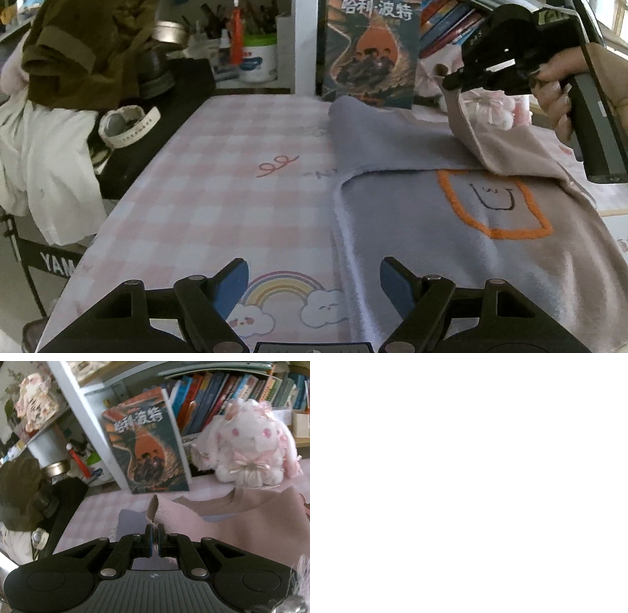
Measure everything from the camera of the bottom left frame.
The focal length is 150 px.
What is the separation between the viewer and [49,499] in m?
0.42

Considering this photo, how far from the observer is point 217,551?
68 mm

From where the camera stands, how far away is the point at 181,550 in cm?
7.4

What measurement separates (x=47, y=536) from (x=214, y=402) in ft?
1.93

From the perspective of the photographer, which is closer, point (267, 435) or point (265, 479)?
point (267, 435)

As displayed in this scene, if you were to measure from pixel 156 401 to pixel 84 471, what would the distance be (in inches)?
13.32

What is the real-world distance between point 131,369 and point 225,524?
0.44 metres

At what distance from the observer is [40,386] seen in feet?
0.90

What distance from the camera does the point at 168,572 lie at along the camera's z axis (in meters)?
0.06

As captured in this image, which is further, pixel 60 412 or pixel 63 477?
pixel 63 477

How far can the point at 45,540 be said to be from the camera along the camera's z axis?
0.35 m

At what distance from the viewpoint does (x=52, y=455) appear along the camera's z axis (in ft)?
2.02

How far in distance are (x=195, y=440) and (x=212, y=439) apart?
0.05 metres

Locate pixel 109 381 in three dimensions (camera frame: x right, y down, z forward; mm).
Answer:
(-136, -320, 368)

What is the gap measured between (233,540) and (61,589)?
0.24 m

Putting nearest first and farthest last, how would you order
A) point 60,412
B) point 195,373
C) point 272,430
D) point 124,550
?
point 124,550, point 272,430, point 195,373, point 60,412

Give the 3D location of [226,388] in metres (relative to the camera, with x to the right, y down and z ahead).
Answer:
(0.177, -0.243, 0.295)

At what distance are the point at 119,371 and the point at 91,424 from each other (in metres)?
0.17

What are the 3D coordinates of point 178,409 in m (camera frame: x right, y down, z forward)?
(0.062, -0.201, 0.361)

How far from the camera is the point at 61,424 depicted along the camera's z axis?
0.66 meters

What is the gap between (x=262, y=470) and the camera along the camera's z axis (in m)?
0.25

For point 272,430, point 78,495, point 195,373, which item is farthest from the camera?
point 78,495

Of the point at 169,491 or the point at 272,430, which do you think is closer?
the point at 272,430
